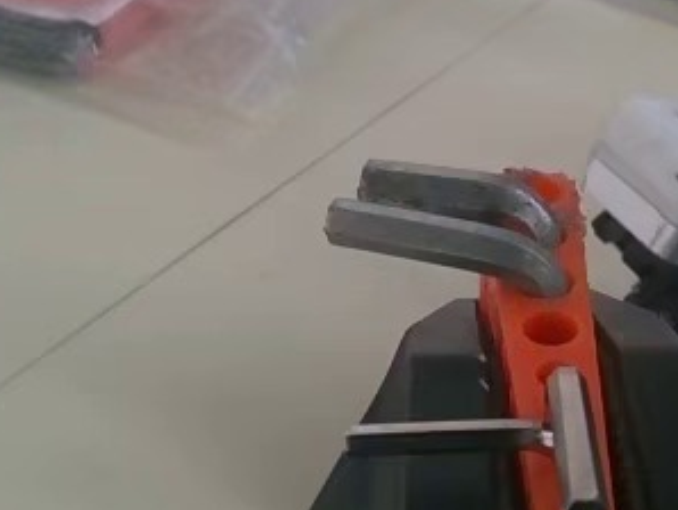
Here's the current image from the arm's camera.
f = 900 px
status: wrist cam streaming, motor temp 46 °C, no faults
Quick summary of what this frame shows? A close view of metal hex keys in an orange holder, with dark gripper parts around it, above a pale floor-like surface with a thin dark line across it.
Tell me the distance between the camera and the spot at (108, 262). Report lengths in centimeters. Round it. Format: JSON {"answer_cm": 36}
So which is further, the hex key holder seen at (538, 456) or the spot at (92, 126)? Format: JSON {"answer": "spot at (92, 126)"}
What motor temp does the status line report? The status line reports a motor temp of 46 °C.
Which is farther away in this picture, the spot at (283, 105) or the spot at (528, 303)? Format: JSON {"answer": "spot at (283, 105)"}
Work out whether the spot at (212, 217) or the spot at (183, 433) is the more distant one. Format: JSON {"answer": "spot at (212, 217)"}
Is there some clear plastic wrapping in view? Yes, there's clear plastic wrapping near the top left.
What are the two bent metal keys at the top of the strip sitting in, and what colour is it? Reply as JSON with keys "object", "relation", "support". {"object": "two bent metal hex keys", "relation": "in", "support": "orange holder with holes"}
